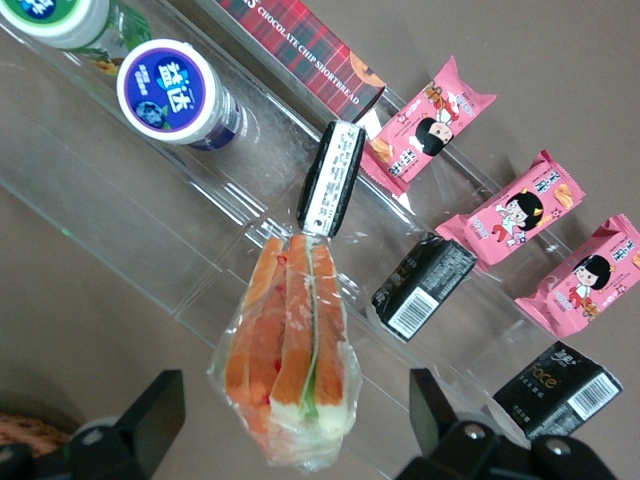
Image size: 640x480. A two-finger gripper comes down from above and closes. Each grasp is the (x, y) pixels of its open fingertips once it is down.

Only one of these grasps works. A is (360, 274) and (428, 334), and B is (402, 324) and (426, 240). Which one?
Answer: A

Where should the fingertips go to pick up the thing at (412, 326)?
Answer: [[374, 265], [453, 299]]

